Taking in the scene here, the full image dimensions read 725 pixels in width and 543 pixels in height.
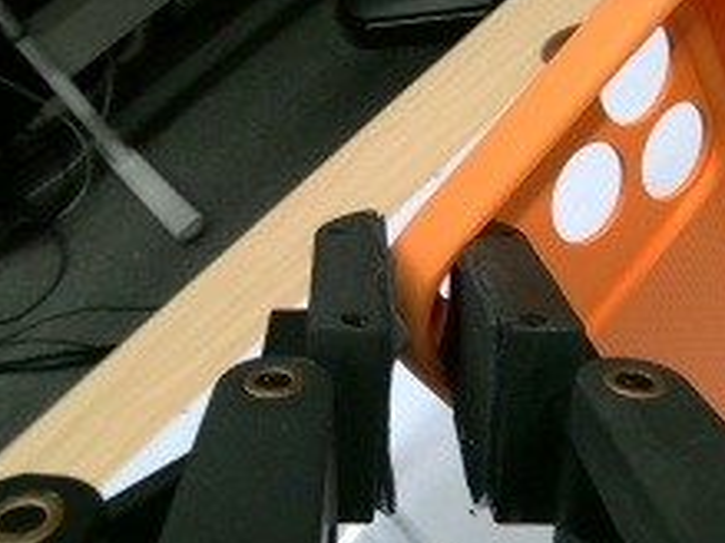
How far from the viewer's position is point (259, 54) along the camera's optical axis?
5.829 feet

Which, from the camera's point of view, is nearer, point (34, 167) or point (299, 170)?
point (299, 170)

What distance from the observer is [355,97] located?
1.55 metres

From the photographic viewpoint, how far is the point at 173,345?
17.68 inches

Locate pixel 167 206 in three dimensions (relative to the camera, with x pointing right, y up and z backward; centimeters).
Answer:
(-40.6, 13.4, -150.0)

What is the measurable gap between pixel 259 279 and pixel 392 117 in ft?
0.50

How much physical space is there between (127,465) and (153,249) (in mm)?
1149

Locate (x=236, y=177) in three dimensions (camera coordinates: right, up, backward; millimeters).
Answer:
(-266, 200, -1532)

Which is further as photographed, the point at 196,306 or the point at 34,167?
the point at 34,167

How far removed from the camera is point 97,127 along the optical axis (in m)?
1.59

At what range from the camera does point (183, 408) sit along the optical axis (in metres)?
0.41

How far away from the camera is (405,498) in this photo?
12.57 inches

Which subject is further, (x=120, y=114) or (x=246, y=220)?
(x=120, y=114)

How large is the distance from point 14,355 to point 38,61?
59.5cm

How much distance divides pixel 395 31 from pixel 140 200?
849 mm

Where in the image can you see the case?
[693,243]

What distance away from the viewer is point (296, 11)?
1844 millimetres

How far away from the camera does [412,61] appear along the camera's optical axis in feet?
5.12
